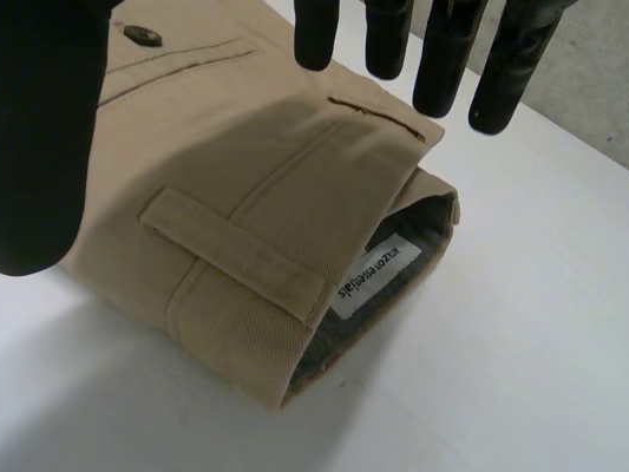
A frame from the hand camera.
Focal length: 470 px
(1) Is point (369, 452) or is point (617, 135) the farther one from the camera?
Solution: point (617, 135)
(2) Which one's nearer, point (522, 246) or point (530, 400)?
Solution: point (530, 400)
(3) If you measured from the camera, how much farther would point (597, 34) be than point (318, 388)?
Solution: approx. 37.1 cm
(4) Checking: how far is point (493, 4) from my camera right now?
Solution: approx. 57.2 cm
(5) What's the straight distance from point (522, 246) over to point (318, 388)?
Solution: approx. 18.9 cm
